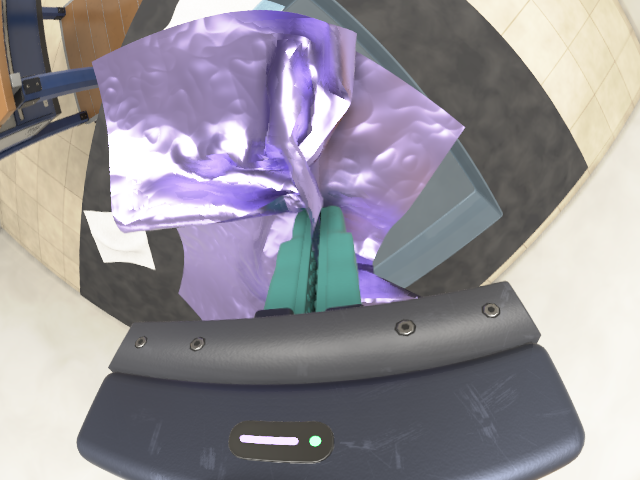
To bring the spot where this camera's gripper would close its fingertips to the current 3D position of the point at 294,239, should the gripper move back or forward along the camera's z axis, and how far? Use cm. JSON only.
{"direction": "back", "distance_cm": 3.0}

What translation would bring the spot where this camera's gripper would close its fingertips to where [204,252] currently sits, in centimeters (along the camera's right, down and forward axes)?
(-9.9, 1.9, 7.5)

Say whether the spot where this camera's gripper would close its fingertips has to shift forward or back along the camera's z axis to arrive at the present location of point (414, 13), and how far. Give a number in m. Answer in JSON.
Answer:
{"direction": "forward", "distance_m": 0.126}

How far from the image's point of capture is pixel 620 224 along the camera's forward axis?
79.7cm

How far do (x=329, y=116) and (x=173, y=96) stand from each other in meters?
0.084

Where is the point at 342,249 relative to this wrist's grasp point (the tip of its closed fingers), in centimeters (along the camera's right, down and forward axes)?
(0.8, 1.2, -4.3)

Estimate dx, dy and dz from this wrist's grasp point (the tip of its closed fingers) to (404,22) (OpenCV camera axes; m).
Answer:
(0.112, -0.282, 0.135)

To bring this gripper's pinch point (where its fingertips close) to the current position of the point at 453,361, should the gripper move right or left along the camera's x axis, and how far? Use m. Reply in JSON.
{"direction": "right", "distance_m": 0.025}

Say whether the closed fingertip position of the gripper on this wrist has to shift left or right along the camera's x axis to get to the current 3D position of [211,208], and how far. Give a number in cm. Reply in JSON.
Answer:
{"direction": "left", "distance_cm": 5.3}

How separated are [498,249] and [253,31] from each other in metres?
0.544

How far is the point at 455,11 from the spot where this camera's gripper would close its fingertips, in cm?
37.8

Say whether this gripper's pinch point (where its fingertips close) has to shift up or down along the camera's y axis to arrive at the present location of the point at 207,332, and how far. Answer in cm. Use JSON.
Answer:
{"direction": "down", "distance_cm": 3.2}

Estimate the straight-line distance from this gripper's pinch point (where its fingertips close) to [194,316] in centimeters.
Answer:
56.3

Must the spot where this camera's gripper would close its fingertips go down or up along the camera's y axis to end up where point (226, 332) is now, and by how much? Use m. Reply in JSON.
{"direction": "down", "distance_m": 0.032}

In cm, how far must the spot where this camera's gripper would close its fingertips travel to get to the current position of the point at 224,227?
7.6

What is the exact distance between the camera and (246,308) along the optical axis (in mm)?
234

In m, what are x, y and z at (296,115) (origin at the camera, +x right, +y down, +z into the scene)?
(-0.009, -0.046, 0.097)

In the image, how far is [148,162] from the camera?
0.437ft

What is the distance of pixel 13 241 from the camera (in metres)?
1.394

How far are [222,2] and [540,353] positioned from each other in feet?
1.488
